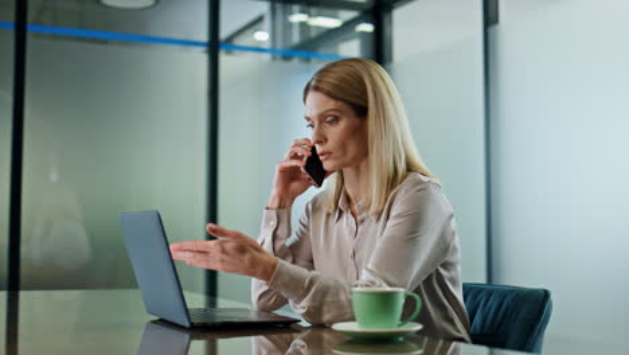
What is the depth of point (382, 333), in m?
1.09
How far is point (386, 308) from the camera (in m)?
1.10
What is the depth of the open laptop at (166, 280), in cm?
146.5
